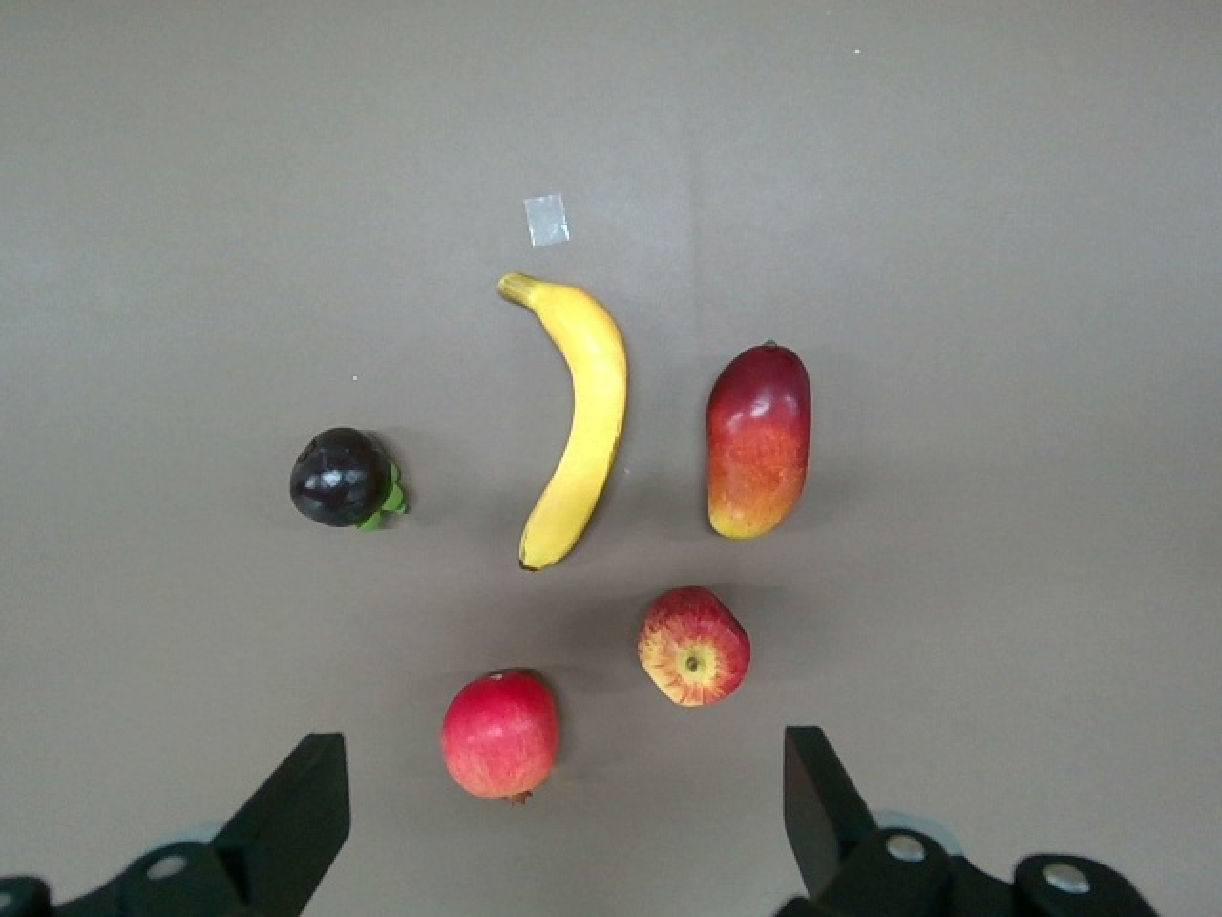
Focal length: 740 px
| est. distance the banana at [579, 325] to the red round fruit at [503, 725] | 253 mm |
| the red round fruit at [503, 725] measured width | 75 mm |
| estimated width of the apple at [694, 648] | 63 mm |
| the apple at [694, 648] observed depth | 451 mm |
